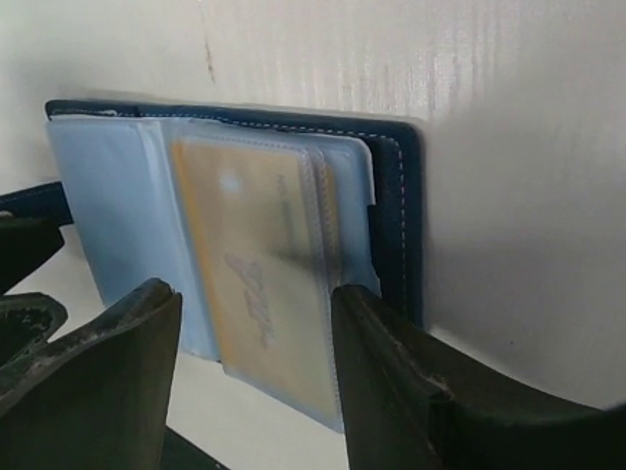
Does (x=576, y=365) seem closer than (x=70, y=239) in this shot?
Yes

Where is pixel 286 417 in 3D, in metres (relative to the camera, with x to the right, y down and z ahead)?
(-0.010, 0.069, 0.215)

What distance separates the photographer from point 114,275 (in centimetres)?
22.9

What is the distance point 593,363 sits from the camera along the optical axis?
0.417 feet

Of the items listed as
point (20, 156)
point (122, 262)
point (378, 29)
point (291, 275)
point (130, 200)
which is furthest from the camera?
point (20, 156)

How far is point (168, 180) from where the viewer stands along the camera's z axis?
0.181 meters

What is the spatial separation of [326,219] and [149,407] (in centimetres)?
6.3

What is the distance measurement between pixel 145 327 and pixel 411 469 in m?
0.057

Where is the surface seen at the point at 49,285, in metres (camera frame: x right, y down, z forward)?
(-0.155, 0.030, 0.322)

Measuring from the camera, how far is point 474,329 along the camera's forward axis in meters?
0.143

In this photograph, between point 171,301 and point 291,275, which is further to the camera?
point 291,275

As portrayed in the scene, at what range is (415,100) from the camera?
126mm

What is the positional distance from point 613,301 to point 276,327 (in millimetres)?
92

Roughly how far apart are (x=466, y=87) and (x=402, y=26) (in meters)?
0.019

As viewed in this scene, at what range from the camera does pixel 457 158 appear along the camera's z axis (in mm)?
126

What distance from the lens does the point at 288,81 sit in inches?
5.77

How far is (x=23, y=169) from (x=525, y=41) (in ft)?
0.828

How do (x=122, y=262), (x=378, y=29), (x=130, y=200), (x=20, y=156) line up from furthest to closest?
(x=20, y=156)
(x=122, y=262)
(x=130, y=200)
(x=378, y=29)

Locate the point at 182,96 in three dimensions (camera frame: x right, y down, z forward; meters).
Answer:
(-0.041, -0.044, 0.175)

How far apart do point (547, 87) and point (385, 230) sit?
1.96 inches

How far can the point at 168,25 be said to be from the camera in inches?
6.55

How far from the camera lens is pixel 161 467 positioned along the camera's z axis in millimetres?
325

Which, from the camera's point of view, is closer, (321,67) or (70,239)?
(321,67)
